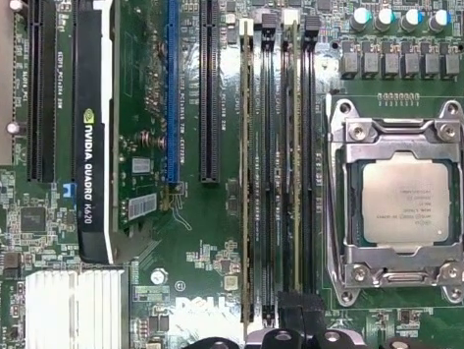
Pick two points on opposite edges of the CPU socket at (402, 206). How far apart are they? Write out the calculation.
True span ≈ 8.3 cm
Edge pixels: (402, 119), (402, 286)
Span in pixels = 286 - 119 = 167 px
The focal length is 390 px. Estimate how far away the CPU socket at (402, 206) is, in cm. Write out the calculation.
Distance = focal length * true span / span in pixels = 390 * 8.3 / 167 = 19.4 cm
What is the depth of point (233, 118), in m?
0.195
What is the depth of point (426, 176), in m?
0.190
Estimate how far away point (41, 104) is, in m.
0.185
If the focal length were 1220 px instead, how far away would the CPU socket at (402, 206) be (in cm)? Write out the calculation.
Distance = focal length * true span / span in pixels = 1220 * 8.3 / 167 = 60.6 cm
